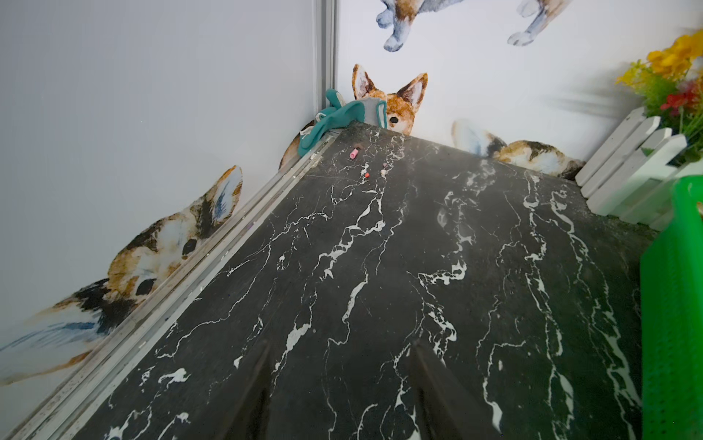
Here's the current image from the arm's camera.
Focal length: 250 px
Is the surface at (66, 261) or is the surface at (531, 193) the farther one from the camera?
surface at (531, 193)
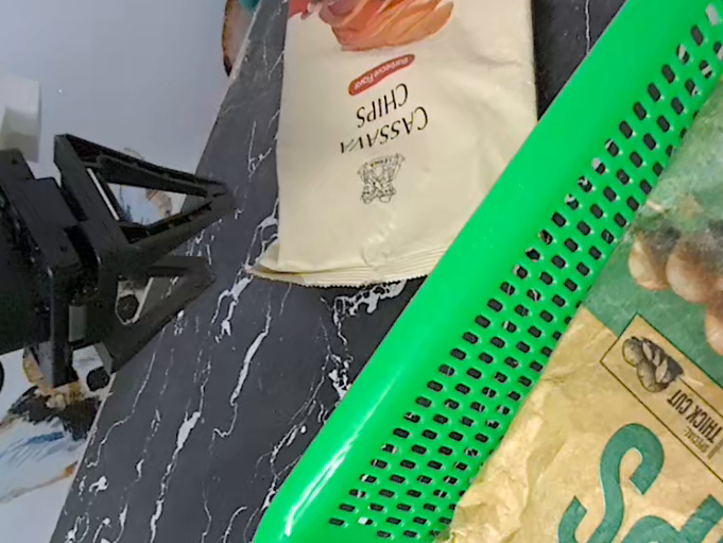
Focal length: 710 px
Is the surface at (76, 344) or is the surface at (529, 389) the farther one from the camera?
surface at (76, 344)
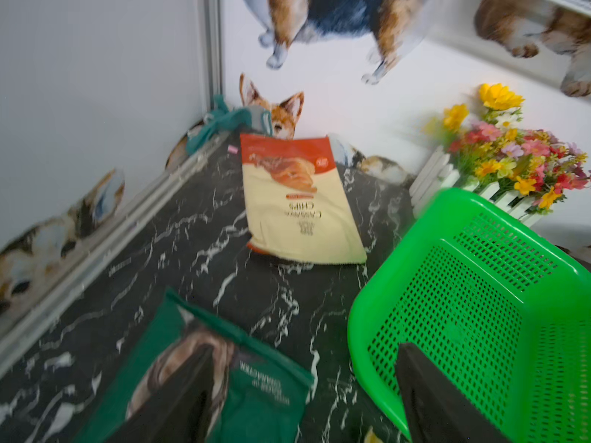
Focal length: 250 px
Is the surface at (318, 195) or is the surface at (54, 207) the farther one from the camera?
surface at (318, 195)
